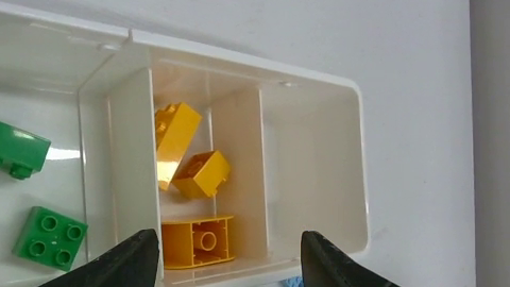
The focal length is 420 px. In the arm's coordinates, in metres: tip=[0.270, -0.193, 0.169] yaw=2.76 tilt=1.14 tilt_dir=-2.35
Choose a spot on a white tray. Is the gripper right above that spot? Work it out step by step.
White tray: at (360, 147)
Spot straight below the gripper: (82, 239)
Error right in the image ≈ 0.188 m
Error up in the image ≈ 0.074 m
Image right, in the arm's axes = (cos(yaw), sin(yaw)) = (cos(2.76), sin(2.76)) = (-0.928, 0.372)
Image up, in the arm's axes = (-sin(yaw), cos(yaw)) = (-0.372, -0.928)
Move = error right × image right + error up × image up = 0.188 × (-0.928, 0.372) + 0.074 × (-0.372, -0.928) = (-0.202, 0.001) m
New position = tip + move = (0.270, -0.193) + (-0.202, 0.001) = (0.068, -0.192) m
Distance to move = √((-0.202)² + 0.001²) = 0.202 m
Lined up (within 0.02 m)? 0.202 ≥ 0.02, so no
